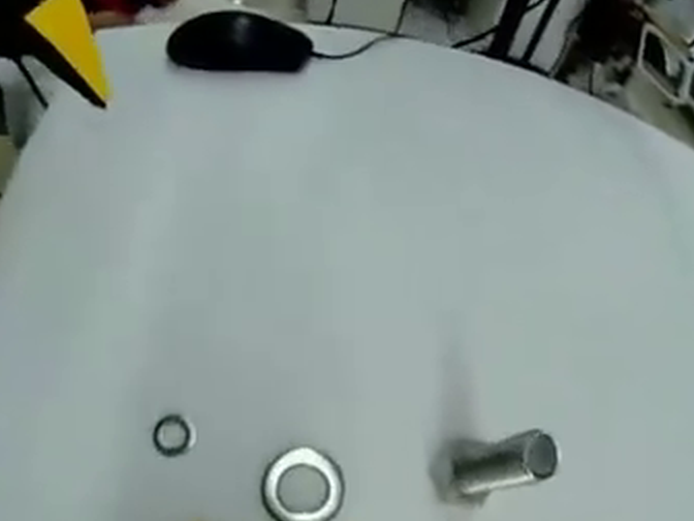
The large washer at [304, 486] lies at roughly 6.4 in from the camera.
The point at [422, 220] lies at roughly 9.8 in from the camera.
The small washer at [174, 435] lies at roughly 6.5 in from the camera.
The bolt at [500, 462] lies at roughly 5.3 in from the camera.
